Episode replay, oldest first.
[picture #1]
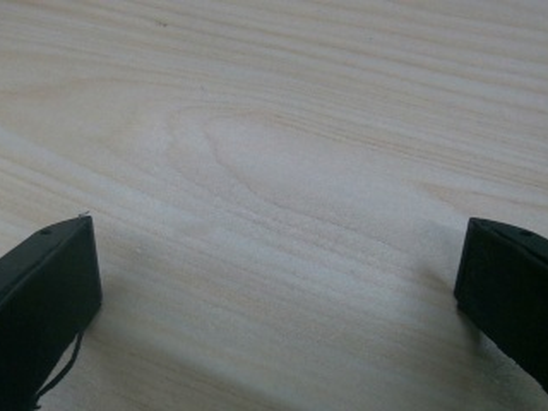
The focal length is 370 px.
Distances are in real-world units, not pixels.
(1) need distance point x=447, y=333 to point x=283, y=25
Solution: About 12.0 cm apart.
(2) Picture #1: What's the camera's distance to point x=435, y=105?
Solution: Around 13.1 cm.
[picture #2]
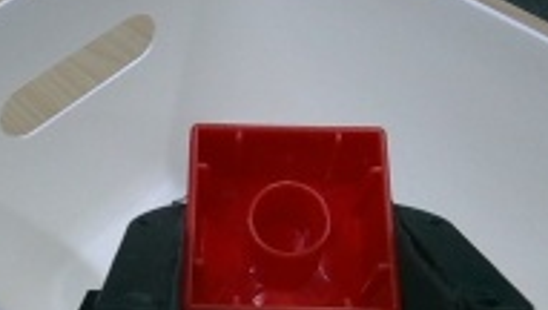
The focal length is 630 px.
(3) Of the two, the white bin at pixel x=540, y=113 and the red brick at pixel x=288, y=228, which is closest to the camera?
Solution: The red brick, it seems.
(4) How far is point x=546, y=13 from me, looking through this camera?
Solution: It's about 145.0 cm away.
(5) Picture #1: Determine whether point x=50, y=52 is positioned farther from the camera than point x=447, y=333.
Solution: yes
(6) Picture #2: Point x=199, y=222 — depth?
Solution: About 9.6 cm.
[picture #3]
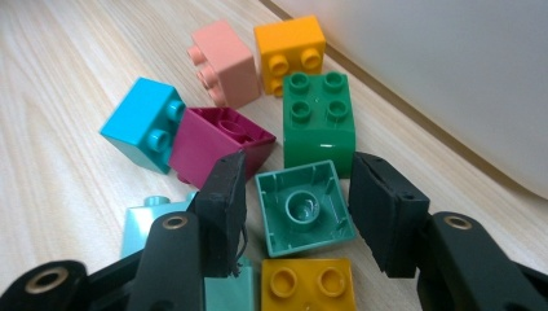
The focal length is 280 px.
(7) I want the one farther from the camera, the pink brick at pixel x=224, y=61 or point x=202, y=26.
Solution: Point x=202, y=26 is further.
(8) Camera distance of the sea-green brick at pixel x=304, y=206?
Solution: Depth: 9.9 cm.
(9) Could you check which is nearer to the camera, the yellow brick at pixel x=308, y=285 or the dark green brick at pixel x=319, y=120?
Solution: That would be the yellow brick.
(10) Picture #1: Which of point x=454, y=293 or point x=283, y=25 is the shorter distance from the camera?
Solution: Point x=454, y=293 is in front.
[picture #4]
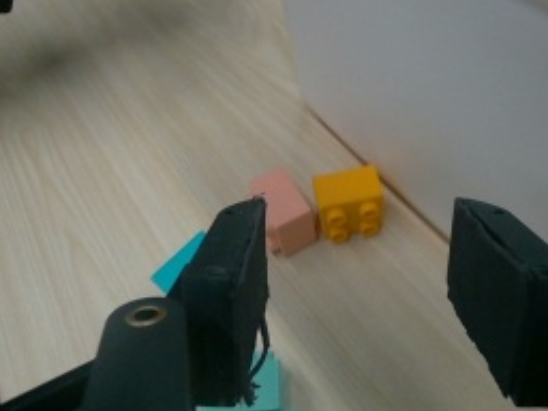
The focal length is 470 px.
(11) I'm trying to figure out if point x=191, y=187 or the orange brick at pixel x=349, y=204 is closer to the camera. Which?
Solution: The orange brick at pixel x=349, y=204 sits closer.
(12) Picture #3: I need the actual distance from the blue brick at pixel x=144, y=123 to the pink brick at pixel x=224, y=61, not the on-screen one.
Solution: Close to 4.5 cm.
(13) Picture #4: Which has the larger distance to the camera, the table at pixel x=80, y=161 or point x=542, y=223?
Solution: the table at pixel x=80, y=161
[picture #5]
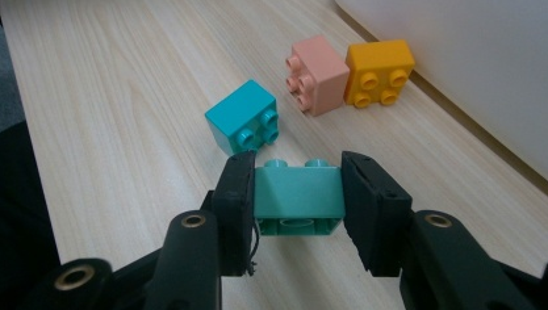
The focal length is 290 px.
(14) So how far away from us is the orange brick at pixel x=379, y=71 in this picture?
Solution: About 15.1 cm from the camera.
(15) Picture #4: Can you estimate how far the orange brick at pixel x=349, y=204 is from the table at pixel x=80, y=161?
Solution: Roughly 17.9 cm in a straight line.
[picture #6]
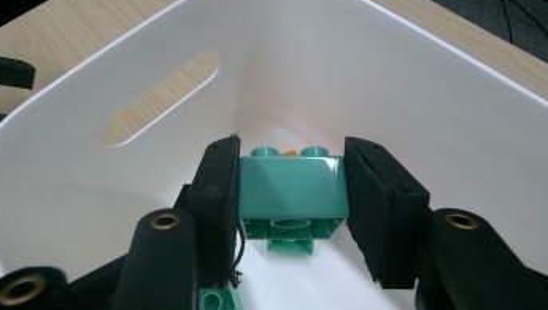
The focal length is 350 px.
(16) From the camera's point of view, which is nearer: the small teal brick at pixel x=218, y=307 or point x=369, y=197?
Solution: It looks like point x=369, y=197 is nearer.
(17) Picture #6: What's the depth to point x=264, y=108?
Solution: Somewhere near 27.5 cm.
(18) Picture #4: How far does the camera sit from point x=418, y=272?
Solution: 22.2 cm.
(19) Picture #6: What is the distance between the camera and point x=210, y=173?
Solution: I'd say 8.0 cm.
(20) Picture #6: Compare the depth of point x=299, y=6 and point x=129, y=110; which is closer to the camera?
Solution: Point x=299, y=6 is in front.
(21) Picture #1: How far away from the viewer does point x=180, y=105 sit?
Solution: Roughly 12.3 cm.
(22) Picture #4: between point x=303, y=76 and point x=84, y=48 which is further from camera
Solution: Point x=84, y=48 is more distant.
